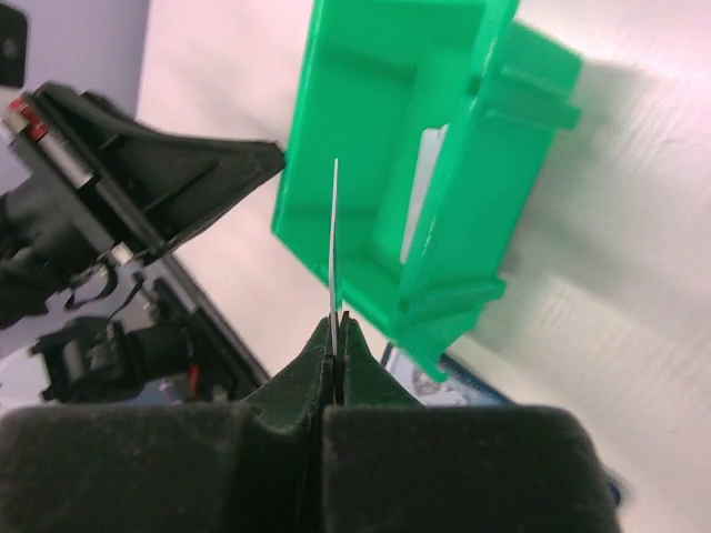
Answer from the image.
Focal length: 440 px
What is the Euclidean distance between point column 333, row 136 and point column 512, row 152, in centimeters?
roughly 10.6 cm
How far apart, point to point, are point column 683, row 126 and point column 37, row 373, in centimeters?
roughly 51.5 cm
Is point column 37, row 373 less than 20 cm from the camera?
nope
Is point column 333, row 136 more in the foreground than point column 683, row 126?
nope
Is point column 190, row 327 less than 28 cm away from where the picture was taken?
nope
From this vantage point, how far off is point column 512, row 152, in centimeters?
roughly 18.5 cm
